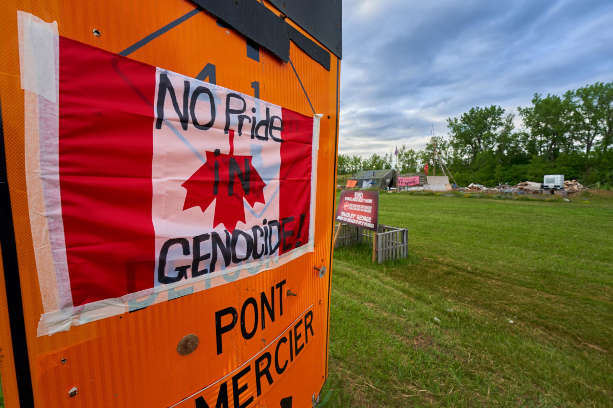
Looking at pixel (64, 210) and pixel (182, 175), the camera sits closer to pixel (64, 210).
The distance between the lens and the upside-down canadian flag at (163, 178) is 148 cm.
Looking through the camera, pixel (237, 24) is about 171 cm away.
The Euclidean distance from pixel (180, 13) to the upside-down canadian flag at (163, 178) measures 76 cm.
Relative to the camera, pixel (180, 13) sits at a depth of 150 cm.
